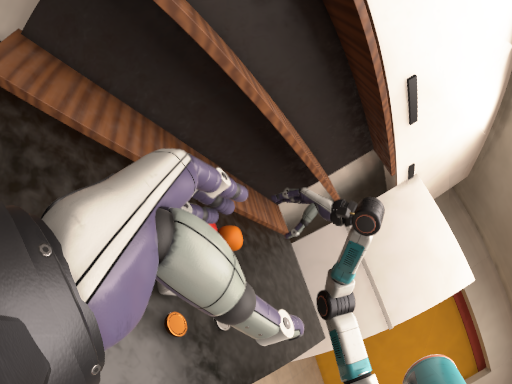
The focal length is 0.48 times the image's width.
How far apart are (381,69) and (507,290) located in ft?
10.265

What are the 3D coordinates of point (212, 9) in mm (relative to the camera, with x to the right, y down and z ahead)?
(-107, -448, 482)

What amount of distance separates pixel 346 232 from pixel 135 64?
53.06 inches

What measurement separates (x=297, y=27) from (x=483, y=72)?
2.919 ft

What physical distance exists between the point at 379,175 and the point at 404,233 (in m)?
0.624

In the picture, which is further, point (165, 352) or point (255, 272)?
point (255, 272)

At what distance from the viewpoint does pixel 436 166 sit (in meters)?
1.293

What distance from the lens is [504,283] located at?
165.3 cm

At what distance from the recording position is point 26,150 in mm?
351

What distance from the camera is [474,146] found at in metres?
1.255

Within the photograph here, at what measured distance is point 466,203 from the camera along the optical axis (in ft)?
7.232

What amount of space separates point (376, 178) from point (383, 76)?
4.290 feet

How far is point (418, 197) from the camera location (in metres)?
1.221

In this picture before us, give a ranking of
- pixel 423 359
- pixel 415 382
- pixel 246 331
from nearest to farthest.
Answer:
pixel 246 331
pixel 415 382
pixel 423 359

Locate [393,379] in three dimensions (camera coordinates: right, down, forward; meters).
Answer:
(1.834, 2.501, 2.241)

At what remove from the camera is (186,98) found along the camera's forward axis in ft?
2.240

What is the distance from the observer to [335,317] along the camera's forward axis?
2.030ft

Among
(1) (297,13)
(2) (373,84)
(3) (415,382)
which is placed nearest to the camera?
(3) (415,382)

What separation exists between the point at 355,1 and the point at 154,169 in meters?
0.545

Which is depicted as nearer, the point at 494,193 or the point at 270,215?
the point at 270,215

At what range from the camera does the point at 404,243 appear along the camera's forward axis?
1186 mm

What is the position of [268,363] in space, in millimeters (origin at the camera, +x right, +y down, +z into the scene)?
(41, 567, 677)

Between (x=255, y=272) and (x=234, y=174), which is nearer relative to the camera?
(x=255, y=272)
